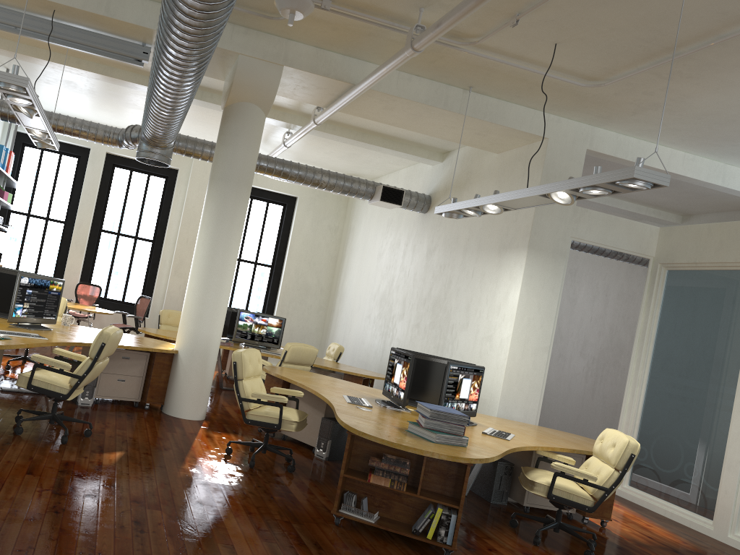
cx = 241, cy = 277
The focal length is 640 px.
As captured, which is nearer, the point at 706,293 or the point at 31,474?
the point at 31,474

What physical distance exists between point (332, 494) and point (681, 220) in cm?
961

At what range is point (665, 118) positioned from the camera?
729 centimetres

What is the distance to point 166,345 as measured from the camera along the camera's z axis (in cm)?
770

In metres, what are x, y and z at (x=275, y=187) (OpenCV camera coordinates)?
(0.75, -2.01, 14.31)

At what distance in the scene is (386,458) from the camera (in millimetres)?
4566

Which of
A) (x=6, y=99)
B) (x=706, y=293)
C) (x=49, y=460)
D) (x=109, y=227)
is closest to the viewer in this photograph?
(x=49, y=460)

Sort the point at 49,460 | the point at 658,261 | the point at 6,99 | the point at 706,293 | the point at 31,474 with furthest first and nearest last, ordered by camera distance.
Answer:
the point at 658,261 → the point at 706,293 → the point at 6,99 → the point at 49,460 → the point at 31,474

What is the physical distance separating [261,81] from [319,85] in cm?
81

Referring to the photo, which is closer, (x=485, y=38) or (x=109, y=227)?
(x=485, y=38)

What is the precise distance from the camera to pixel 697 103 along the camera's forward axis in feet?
22.2

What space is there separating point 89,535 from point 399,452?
7.71 ft

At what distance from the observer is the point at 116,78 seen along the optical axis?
31.1 ft

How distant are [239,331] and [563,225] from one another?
189 inches

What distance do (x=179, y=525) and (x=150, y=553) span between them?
0.51 meters

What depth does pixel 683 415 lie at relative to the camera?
24.2ft

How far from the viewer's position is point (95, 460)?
505 centimetres

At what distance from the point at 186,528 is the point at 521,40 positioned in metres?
5.34

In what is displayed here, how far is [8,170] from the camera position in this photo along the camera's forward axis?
38.2 ft

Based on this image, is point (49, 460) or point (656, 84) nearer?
point (49, 460)

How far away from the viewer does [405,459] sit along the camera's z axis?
15.1 feet

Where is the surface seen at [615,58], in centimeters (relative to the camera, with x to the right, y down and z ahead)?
(357, -210, 613)

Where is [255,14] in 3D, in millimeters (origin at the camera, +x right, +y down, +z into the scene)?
(140, -2721, 6639)
